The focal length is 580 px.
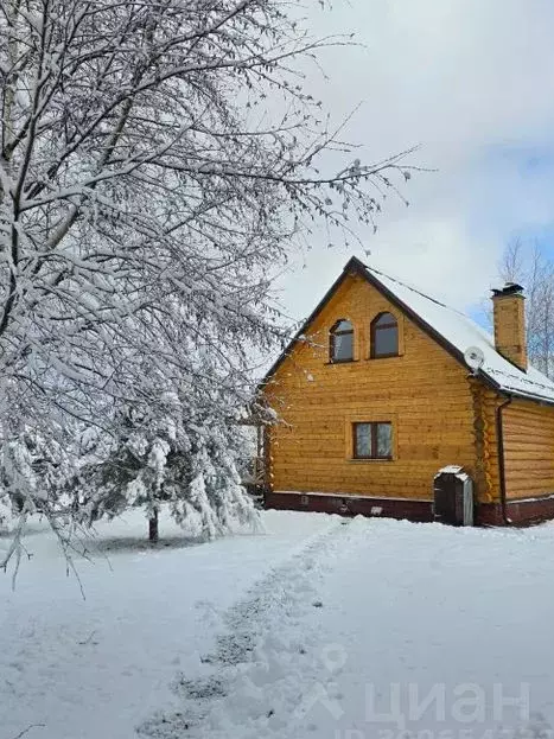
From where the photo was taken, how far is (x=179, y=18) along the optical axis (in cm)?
384

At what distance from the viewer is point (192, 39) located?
3841mm

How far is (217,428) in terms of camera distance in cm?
820

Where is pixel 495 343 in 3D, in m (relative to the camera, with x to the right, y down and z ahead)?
(6.77, -0.81, 17.80)

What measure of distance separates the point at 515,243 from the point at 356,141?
2696 centimetres

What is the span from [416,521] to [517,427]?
12.3ft

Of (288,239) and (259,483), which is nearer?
(288,239)

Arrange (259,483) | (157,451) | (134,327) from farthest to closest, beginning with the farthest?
1. (259,483)
2. (157,451)
3. (134,327)

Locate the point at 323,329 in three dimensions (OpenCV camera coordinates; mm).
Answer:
(1354, -1176, 16847)

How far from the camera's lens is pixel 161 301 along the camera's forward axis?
407 cm

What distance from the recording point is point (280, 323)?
15.4ft

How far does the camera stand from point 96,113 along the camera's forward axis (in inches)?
157

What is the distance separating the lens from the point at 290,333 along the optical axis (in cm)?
456

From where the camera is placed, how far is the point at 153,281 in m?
4.04

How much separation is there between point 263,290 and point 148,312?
3.22 ft

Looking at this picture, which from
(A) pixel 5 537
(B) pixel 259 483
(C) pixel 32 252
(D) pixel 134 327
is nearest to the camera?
(C) pixel 32 252

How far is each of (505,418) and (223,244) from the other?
11554 millimetres

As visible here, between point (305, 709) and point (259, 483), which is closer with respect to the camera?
point (305, 709)

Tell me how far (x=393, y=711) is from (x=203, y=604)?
11.8 feet

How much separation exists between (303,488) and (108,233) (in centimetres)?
1282

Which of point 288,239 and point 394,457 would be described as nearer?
point 288,239

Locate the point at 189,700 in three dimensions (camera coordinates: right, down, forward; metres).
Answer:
(-0.66, 2.48, 4.30)

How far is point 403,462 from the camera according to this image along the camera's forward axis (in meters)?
14.7
